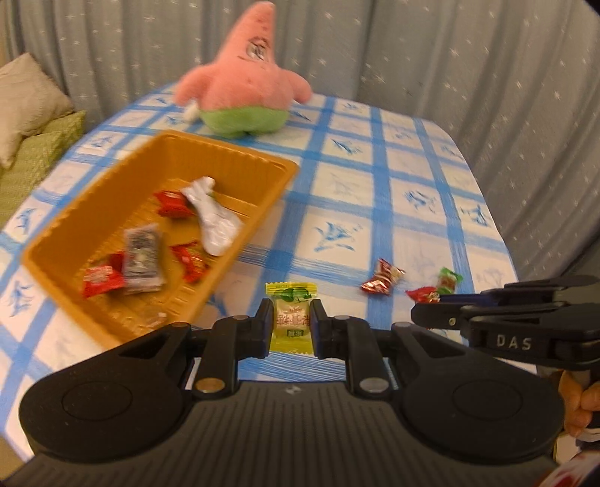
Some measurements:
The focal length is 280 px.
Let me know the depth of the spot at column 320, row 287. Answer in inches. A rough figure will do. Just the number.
11

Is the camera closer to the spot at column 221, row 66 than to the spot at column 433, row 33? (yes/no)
Yes

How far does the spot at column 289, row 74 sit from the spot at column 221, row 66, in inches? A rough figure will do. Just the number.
5

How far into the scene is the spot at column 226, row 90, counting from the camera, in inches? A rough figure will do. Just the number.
15

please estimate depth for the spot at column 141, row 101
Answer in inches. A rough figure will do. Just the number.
23

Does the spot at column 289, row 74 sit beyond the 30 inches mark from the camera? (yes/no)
No

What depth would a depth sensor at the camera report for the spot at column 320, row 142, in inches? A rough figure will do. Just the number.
19

